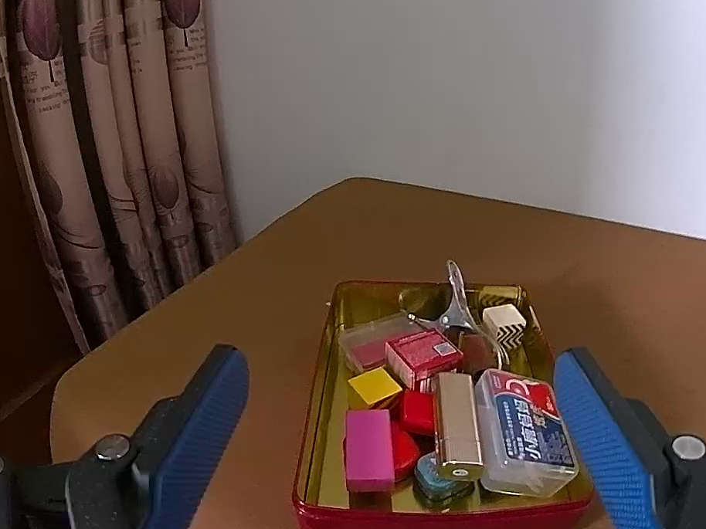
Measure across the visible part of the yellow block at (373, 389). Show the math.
True size ~ 3.9 cm
Edges: (348, 398), (397, 382)
Size in the image = sqrt((397 - 348)**2 + (398 - 382)**2) = 52 px
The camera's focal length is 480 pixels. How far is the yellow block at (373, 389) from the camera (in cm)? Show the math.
Depth = focal length * true size / size in the image = 480 * 3.9 / 52 = 36.0 cm
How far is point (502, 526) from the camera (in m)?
0.23
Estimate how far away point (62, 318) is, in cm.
78.4
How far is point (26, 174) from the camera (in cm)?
61.8
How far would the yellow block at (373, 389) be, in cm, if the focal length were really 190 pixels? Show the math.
Depth = focal length * true size / size in the image = 190 * 3.9 / 52 = 14.2 cm
